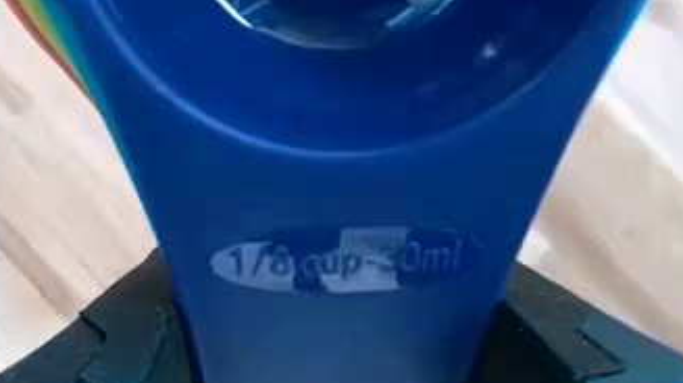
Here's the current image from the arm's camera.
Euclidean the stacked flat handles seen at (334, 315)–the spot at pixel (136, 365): 26 millimeters.
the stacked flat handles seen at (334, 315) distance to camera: 80 millimeters.
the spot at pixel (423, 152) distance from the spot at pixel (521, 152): 10 millimeters.
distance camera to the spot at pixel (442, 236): 74 millimeters.
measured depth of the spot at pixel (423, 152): 68 millimeters.
